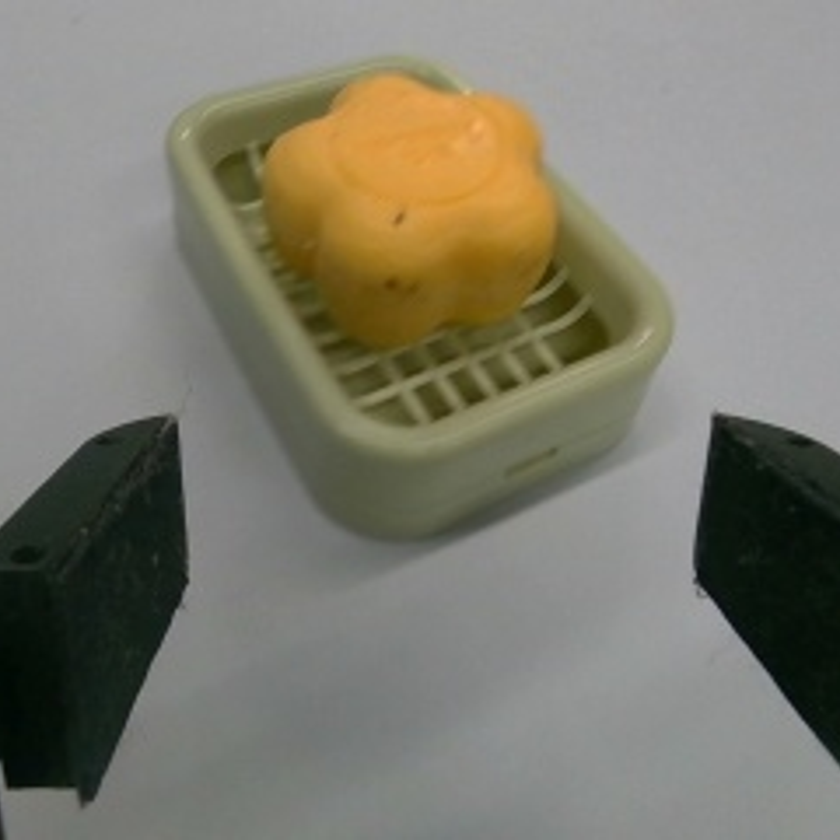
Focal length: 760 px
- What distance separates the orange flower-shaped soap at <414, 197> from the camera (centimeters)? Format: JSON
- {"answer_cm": 15.0}
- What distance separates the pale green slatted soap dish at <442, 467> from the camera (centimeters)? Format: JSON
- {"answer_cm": 14.8}
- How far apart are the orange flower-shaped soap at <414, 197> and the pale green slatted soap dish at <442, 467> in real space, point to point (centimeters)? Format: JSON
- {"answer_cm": 5.4}
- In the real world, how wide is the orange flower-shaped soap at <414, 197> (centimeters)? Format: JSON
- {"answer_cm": 5.9}
